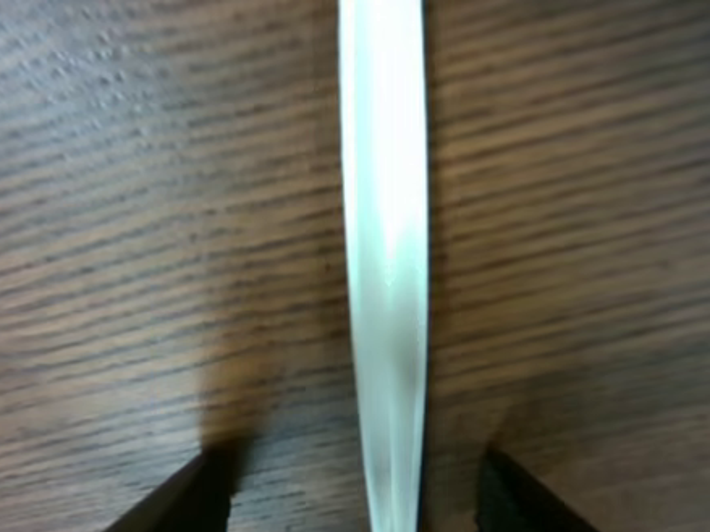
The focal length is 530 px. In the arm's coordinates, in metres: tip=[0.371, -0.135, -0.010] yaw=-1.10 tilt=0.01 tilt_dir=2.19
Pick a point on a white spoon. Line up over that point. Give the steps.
White spoon: at (398, 363)
Going straight down, the gripper lands at: (352, 470)
Error right in the picture ≈ 0.008 m
Error up in the picture ≈ 0.026 m
Picture right, in the arm's axes = (cos(yaw), sin(yaw)) = (cos(-1.10), sin(-1.10)) = (0.454, -0.891)
Picture up, in the arm's axes = (-sin(yaw), cos(yaw)) = (0.891, 0.454)
Move = error right × picture right + error up × picture up = 0.008 × (0.454, -0.891) + 0.026 × (0.891, 0.454) = (0.027, 0.005) m
Target = tip + move = (0.371, -0.135) + (0.027, 0.005) = (0.398, -0.130) m
Distance to move = √(0.027² + 0.005²) = 0.027 m
Lined up before moving (within 0.02 m)? 0.027 ≥ 0.02, so no
